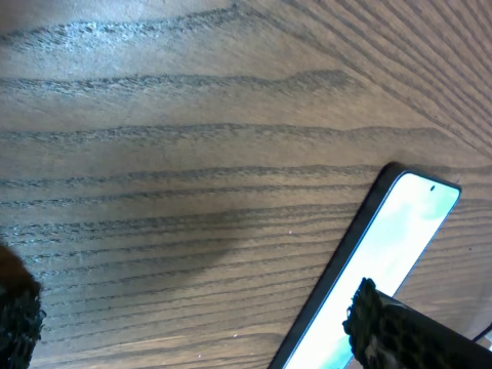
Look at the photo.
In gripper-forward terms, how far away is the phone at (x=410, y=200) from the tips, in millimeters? 73 millimeters.
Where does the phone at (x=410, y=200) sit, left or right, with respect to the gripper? Right, as far as I can tell.
